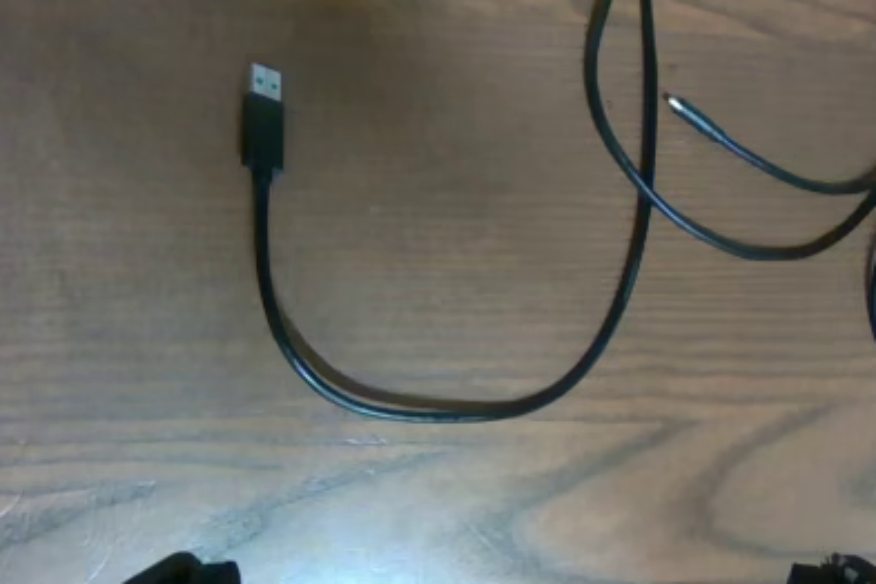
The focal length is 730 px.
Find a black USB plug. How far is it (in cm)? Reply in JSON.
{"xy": [261, 110], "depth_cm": 27.5}
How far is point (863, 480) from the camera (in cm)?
36.1
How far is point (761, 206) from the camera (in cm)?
34.8
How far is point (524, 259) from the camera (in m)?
0.309
